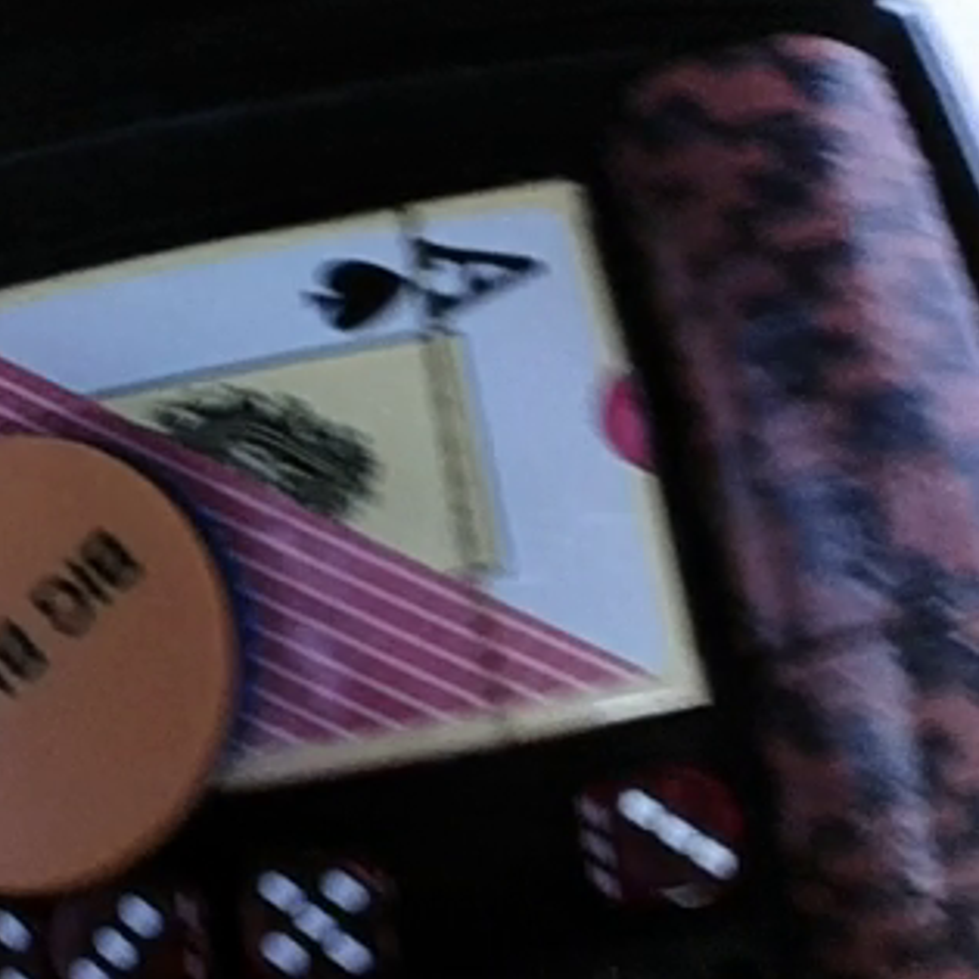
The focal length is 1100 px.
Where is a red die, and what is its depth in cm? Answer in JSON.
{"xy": [663, 831], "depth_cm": 11.8}
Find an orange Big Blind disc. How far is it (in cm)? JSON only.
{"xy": [26, 629], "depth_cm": 10.9}
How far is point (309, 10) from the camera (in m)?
0.121
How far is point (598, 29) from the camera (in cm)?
12.4
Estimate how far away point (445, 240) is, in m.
0.130
